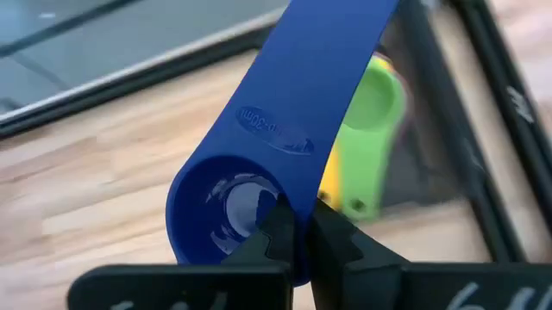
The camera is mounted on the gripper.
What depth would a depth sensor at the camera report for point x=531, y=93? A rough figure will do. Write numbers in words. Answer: twenty-seven centimetres
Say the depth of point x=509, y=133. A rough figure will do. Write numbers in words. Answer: twenty-seven centimetres
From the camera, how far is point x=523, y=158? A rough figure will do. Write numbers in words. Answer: twenty-six centimetres
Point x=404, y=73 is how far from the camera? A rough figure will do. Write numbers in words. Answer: thirty centimetres
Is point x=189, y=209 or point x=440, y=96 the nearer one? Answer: point x=189, y=209
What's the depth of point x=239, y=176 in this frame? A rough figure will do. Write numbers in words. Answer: eleven centimetres
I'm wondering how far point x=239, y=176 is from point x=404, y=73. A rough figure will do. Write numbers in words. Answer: twenty-seven centimetres
